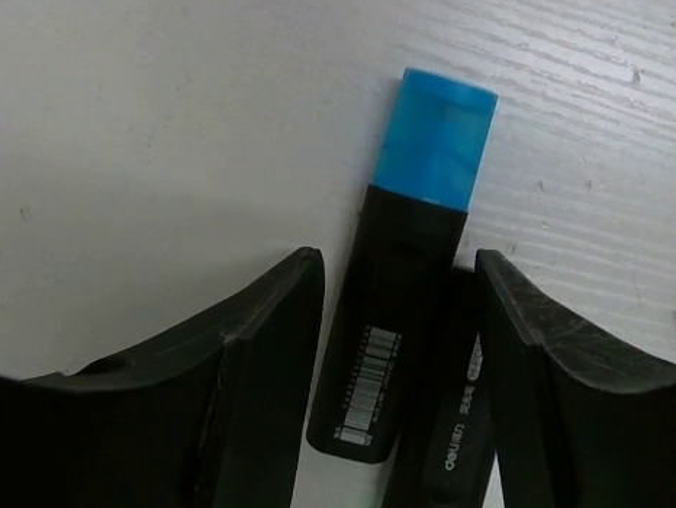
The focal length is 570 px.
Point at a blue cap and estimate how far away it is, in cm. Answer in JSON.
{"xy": [441, 115], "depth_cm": 14.5}
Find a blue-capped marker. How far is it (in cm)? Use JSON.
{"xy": [412, 214], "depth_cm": 14.5}
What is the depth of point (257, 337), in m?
0.092
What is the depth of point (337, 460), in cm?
16.3
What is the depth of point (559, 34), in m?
0.162
